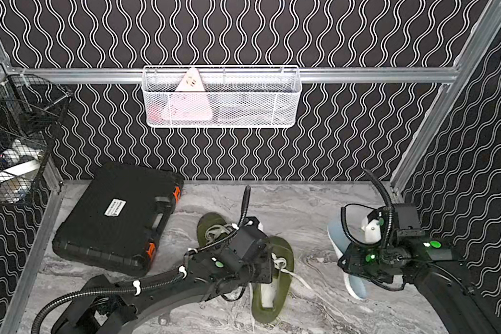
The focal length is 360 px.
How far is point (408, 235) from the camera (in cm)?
62.4
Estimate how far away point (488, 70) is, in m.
0.873
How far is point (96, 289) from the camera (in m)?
0.497
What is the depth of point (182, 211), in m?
1.151
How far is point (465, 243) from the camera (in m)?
0.924
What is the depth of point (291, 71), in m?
0.957
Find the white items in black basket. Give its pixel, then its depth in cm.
(19, 165), 76.2 cm
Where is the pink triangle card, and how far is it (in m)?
(189, 101), 0.913 m
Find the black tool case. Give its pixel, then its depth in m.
(114, 214), 1.048 m
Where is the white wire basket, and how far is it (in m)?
(246, 102), 0.966 m
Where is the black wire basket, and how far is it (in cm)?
(3, 150), 85.8 cm
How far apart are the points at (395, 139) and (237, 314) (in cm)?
74.4
